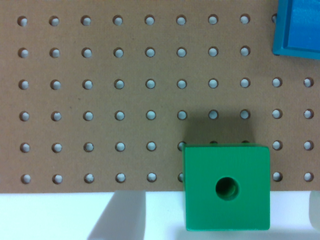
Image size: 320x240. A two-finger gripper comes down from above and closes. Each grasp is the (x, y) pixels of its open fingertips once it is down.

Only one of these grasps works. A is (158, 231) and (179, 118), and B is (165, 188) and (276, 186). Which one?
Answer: B

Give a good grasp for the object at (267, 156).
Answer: [[167, 181], [274, 181]]

